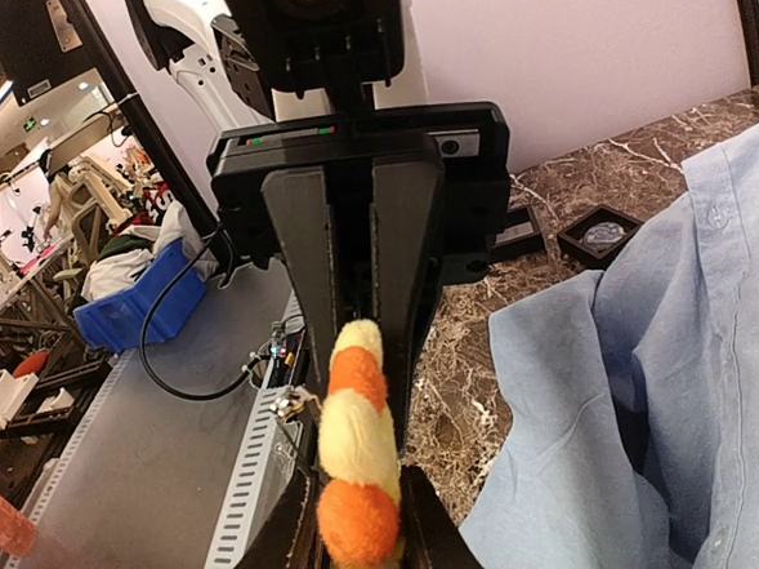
Query: In gripper-forward terms, how far away is the garment seen at [673, 336] from the tips?
1. 16.5 cm
2. 8.7 cm
3. 31.4 cm
Result: 2
Query: Left/right offset of the garment seen at [673, 336] with respect to the end effector?
1. 15.8 cm left
2. 15.8 cm right
Result: 2
